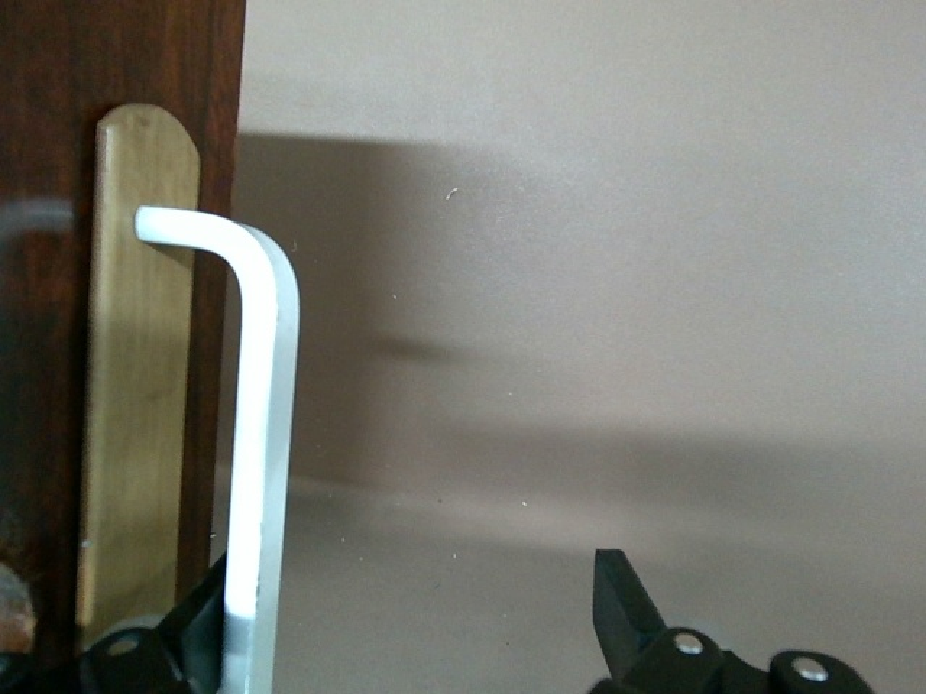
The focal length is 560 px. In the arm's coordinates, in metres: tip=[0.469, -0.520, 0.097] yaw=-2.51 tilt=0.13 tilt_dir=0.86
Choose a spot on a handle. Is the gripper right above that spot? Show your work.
Handle: at (259, 448)
Going straight down, the gripper lands at: (474, 457)
Offset right in the picture: about -0.023 m
Offset up in the picture: about 0.050 m
Picture right, in the arm's axes = (cos(yaw), sin(yaw)) = (cos(-2.51), sin(-2.51)) = (-0.807, -0.590)
Picture up, in the arm's axes = (-sin(yaw), cos(yaw)) = (0.590, -0.807)
Move = offset right * picture right + offset up * picture up = -0.023 * (-0.807, -0.590) + 0.050 * (0.590, -0.807) = (0.048, -0.027) m
Goal = tip + move = (0.469, -0.520) + (0.048, -0.027) = (0.517, -0.547) m
Distance to move = sqrt(0.048^2 + (-0.027)^2) = 0.055 m
Lined up (within 0.02 m)? 0.055 >= 0.02, so no
